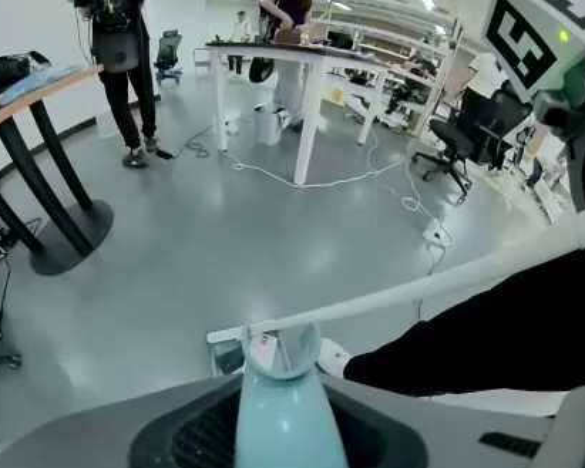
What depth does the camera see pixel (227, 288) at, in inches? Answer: 33.0 in
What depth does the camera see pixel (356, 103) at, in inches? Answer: 114.7 in
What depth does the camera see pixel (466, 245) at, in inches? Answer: 54.0 in
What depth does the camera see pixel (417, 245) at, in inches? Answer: 49.1 in
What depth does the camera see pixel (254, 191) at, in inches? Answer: 52.7 in
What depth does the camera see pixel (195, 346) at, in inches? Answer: 25.5 in
